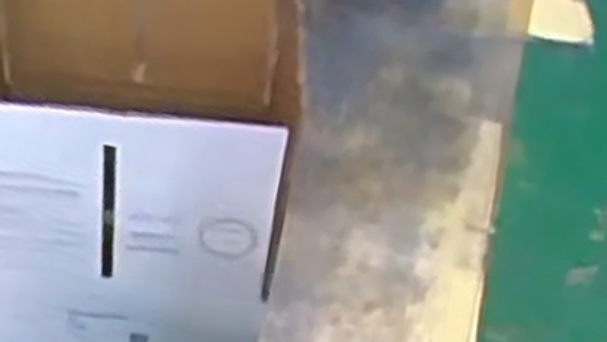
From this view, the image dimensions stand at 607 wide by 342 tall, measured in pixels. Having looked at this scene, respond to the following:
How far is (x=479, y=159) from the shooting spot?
2.813 ft

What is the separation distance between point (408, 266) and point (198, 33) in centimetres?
20.7

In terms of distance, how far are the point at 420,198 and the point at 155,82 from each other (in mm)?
204

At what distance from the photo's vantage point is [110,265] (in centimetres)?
60.7

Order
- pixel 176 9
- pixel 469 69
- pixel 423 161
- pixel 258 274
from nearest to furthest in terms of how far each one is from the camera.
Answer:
1. pixel 258 274
2. pixel 176 9
3. pixel 423 161
4. pixel 469 69

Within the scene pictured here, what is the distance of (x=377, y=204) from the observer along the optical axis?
2.682 ft

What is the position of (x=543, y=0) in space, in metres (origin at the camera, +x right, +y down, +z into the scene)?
(0.201, -0.143, 1.001)

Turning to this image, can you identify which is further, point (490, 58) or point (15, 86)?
point (490, 58)

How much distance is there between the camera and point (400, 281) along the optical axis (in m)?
0.770

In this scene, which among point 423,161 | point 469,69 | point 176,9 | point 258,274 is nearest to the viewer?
point 258,274

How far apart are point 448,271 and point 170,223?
0.257 meters

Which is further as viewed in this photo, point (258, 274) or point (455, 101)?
point (455, 101)

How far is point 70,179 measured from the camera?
56.6cm

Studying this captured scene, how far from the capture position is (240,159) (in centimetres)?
55.7

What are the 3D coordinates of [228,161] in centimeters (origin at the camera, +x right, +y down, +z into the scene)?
(-3.6, -0.5, 55.8)

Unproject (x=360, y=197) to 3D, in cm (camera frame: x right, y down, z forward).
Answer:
(3.9, 1.8, 81.8)

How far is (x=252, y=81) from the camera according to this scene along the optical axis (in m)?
0.758

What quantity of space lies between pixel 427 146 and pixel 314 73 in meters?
0.120

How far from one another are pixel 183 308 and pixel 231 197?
86mm

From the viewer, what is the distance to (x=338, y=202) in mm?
808

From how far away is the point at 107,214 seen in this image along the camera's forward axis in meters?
0.582

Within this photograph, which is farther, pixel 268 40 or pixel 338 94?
pixel 338 94

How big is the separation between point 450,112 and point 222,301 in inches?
12.92
